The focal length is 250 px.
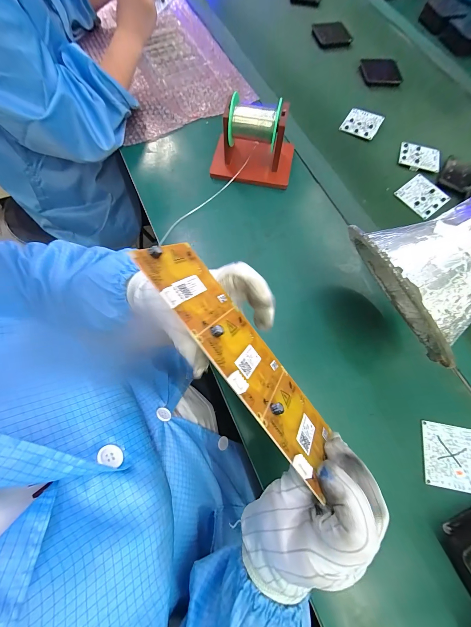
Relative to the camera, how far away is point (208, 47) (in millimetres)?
558

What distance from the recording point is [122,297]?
0.27m

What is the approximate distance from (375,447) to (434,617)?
0.532 ft

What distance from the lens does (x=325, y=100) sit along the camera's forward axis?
53.3 centimetres

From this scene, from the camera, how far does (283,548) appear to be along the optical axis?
6.57 inches

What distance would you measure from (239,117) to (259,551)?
0.52 m

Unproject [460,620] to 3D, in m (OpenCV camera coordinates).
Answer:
(0.237, 0.322, 0.258)

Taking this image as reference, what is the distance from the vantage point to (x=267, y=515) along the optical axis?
0.610ft

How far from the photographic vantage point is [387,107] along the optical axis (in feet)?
1.74

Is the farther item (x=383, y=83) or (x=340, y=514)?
(x=383, y=83)

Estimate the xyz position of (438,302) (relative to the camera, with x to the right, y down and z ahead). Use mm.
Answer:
(168, -9, 204)

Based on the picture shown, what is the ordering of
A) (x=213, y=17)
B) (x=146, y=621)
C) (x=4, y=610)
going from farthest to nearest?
(x=213, y=17) → (x=146, y=621) → (x=4, y=610)

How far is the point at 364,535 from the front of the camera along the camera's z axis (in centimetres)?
14.1

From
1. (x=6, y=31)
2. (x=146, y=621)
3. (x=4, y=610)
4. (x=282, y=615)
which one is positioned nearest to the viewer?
(x=4, y=610)

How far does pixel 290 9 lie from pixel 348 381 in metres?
0.93

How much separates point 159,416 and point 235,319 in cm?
18.8

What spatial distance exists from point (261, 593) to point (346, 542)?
0.349ft

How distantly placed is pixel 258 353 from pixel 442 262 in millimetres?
174

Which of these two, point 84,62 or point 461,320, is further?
point 84,62

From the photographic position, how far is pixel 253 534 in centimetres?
19.7

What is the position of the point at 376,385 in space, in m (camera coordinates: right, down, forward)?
(0.188, 0.095, 0.326)

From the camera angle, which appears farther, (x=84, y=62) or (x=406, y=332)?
(x=84, y=62)

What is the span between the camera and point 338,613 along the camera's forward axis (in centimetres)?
25.6
